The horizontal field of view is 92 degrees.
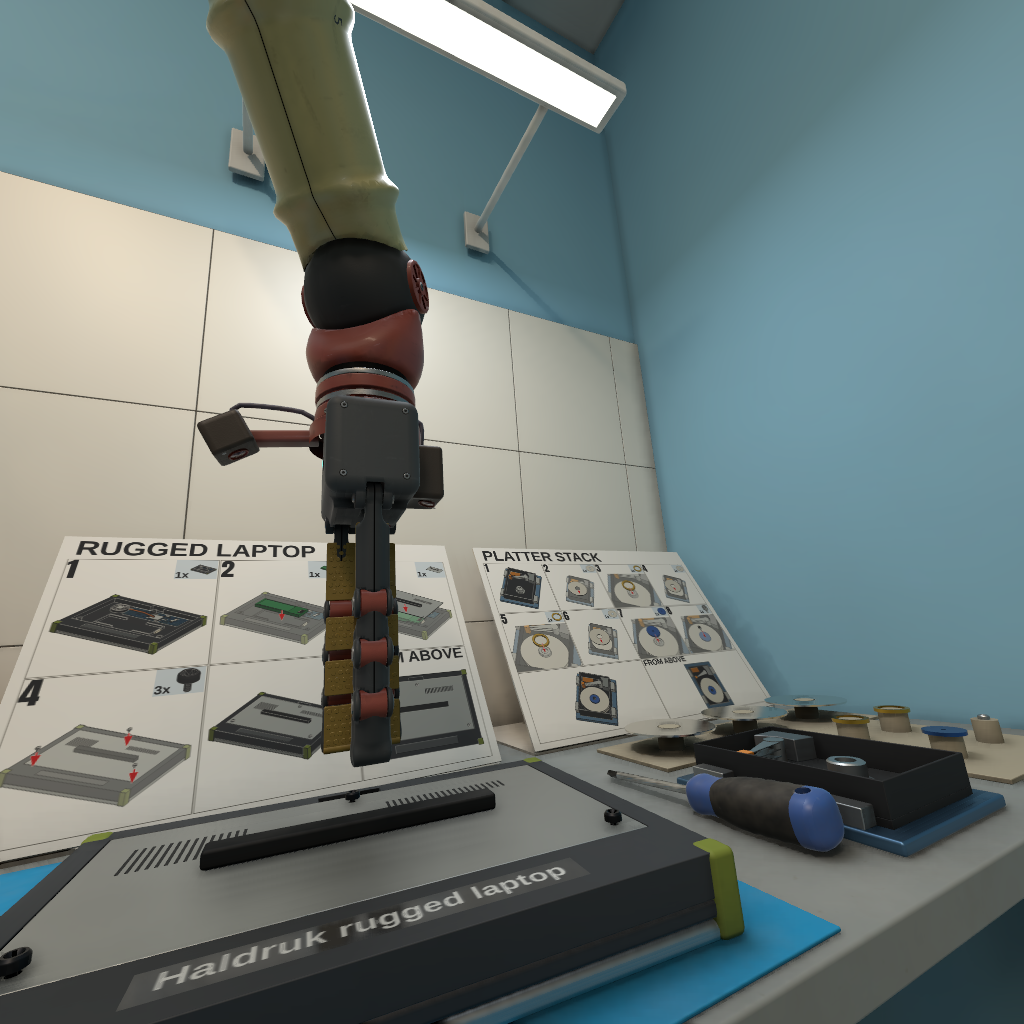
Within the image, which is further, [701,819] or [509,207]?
[509,207]

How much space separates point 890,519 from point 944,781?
1.428ft

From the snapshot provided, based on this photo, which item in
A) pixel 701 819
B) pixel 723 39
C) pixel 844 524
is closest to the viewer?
pixel 701 819

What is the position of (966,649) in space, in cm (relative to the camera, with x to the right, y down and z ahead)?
(53.6, 16.2, 58.1)

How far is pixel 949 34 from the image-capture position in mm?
628

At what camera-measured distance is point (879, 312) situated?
683 millimetres

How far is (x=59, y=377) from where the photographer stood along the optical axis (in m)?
0.610

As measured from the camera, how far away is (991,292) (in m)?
0.578

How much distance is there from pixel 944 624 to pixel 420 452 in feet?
2.213

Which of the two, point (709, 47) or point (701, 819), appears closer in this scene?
point (701, 819)

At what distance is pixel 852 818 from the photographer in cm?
29.6

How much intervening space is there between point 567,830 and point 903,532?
637mm

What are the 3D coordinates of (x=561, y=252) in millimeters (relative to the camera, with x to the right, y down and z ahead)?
(110, -577, 1096)

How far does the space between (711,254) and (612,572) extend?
2.128ft

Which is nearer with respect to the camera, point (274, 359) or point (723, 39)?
point (274, 359)

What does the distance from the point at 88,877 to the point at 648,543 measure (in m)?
0.900

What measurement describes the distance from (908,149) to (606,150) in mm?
805

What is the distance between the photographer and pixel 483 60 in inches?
26.52

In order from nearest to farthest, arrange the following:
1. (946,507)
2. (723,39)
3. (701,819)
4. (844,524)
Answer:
(701,819), (946,507), (844,524), (723,39)

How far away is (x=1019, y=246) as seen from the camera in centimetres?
55.9

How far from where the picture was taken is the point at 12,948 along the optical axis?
17.9 cm

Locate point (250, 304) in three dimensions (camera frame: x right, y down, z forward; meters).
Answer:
(-0.394, -0.312, 0.741)

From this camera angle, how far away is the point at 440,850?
0.238 metres
